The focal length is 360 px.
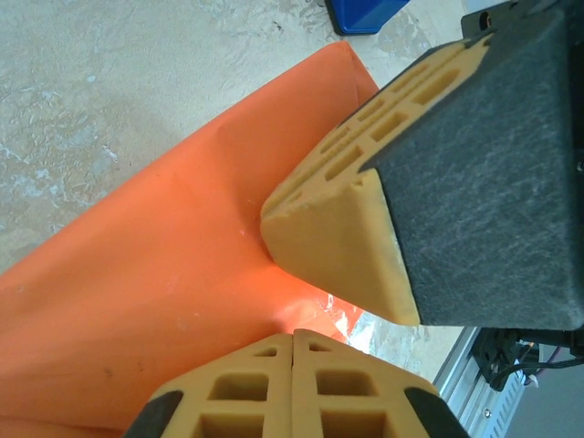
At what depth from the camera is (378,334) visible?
0.328m

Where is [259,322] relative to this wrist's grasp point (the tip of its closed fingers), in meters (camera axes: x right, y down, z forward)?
(-0.008, -0.007, -0.002)

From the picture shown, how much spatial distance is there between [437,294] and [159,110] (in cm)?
22.1

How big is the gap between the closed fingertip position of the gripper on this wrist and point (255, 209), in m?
0.038

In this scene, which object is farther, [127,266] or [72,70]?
[72,70]

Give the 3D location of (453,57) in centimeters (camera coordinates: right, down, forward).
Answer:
(3.6, -3.5, 7.7)

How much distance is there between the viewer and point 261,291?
93mm

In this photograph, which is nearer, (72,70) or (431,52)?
(431,52)

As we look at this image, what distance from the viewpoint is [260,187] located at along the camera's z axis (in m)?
0.101

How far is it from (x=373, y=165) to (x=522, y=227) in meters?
0.029

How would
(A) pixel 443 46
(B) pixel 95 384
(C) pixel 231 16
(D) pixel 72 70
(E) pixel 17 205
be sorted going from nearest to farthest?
(B) pixel 95 384, (A) pixel 443 46, (E) pixel 17 205, (D) pixel 72 70, (C) pixel 231 16

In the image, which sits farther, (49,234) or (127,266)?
(49,234)

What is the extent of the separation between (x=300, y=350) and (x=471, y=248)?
0.136 ft

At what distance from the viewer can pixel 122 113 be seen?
22.3 centimetres

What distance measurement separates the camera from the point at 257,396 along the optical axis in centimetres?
7.3

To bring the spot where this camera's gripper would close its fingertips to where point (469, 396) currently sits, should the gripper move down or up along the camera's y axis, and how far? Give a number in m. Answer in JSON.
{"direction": "down", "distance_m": 0.168}

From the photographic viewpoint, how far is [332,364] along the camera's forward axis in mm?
72

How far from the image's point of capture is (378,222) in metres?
0.064

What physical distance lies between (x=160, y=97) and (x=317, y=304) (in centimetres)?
19.6

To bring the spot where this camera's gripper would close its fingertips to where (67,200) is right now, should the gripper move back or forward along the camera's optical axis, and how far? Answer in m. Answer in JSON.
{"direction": "forward", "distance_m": 0.107}

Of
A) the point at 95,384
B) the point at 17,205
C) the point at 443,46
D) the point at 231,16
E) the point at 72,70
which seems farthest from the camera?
the point at 231,16

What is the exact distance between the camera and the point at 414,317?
0.073m

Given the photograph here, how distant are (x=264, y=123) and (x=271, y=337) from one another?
0.197ft

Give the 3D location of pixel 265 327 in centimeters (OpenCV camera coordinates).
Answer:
(-0.6, 2.9, 9.2)

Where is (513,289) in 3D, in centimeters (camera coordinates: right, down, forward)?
(4.4, 1.4, 6.8)

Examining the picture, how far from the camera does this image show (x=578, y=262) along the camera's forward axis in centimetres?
6.8
